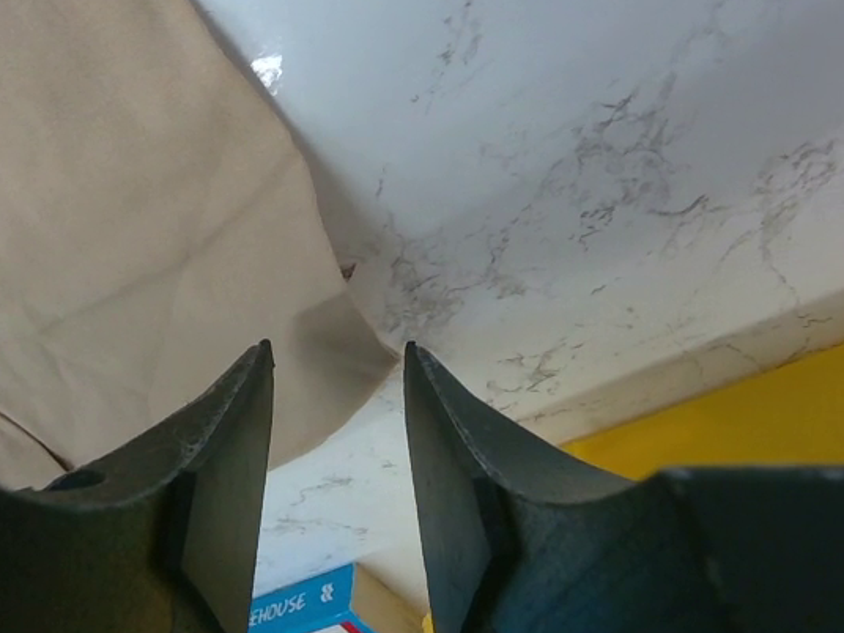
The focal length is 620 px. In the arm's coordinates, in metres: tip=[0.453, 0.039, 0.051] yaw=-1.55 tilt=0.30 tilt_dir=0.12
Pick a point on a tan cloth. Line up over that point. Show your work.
Tan cloth: at (81, 211)
Spot straight below the gripper: (342, 280)
Error right in the picture: about -0.073 m
Error up in the picture: about 0.022 m
Picture right, in the arm's axes = (cos(yaw), sin(yaw)) = (cos(-1.55), sin(-1.55)) = (0.021, -1.000)
Picture up, in the arm's axes = (-sin(yaw), cos(yaw)) = (1.000, 0.021)
Move = error right * picture right + error up * picture up = -0.073 * (0.021, -1.000) + 0.022 * (1.000, 0.021) = (0.020, 0.073) m
Goal = tip + move = (0.453, 0.039) + (0.020, 0.073) = (0.473, 0.112) m
Length of the move = sqrt(0.020^2 + 0.073^2) = 0.076 m
Already lined up (within 0.02 m)? 0.076 >= 0.02, so no
